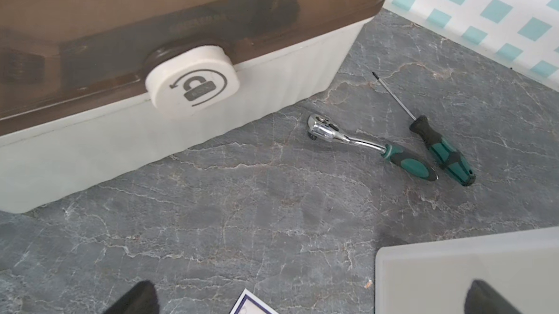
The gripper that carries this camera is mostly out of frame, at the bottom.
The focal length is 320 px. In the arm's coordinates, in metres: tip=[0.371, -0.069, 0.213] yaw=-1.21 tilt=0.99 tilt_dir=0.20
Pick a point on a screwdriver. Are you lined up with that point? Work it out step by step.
Screwdriver: at (451, 160)
Where the gripper would land if lowered vertically: (248, 304)
Gap right in the picture ≈ 0.205 m
Gap up in the picture ≈ 0.130 m
Picture right, in the arm's axes = (cos(yaw), sin(yaw)) = (cos(-1.21), sin(-1.21)) = (0.353, -0.936)
Picture up, in the arm's axes = (-sin(yaw), cos(yaw)) = (0.936, 0.353)
Move = gap right · picture right + gap up · picture up = 0.205 · (0.353, -0.936) + 0.130 · (0.936, 0.353) = (0.194, -0.146) m
Goal = tip + move = (0.371, -0.069) + (0.194, -0.146) = (0.565, -0.215) m
Distance to move = √(0.194² + (-0.146)²) = 0.243 m
Lined up (within 0.02 m)? 0.243 ≥ 0.02, so no
